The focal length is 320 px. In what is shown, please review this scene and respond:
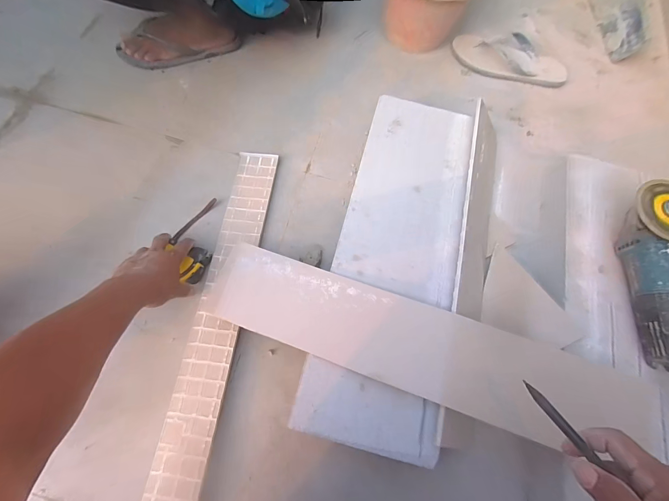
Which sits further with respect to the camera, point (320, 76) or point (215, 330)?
point (320, 76)

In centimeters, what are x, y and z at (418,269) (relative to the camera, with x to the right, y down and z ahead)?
(13.3, 3.1, 51.0)

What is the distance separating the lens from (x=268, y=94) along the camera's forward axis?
73.7cm

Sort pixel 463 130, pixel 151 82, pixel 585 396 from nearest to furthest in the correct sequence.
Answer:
pixel 585 396 < pixel 463 130 < pixel 151 82

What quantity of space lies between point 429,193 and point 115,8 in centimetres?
82.3

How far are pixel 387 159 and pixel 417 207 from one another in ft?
0.339

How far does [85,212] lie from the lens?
594mm

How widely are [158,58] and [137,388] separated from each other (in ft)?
2.201

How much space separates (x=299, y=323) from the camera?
0.469 meters

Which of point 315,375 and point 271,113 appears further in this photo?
point 271,113

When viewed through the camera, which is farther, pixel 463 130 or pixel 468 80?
pixel 468 80

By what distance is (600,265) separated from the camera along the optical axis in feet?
1.738

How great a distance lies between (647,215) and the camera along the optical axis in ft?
1.560

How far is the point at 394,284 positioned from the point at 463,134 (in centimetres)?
32.5

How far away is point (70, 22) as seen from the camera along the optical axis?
0.816 m

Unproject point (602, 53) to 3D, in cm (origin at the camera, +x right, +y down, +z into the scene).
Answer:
(66.2, -48.7, 80.3)

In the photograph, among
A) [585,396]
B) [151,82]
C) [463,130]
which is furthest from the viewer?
[151,82]

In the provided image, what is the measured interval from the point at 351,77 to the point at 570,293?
0.617 meters

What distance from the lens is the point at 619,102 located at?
71.7 centimetres

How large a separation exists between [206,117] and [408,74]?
0.459 metres

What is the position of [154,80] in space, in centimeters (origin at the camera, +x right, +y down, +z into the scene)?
(-38.7, -36.5, 69.7)

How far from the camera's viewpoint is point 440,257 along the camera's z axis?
517mm

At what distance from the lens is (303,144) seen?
2.222 ft
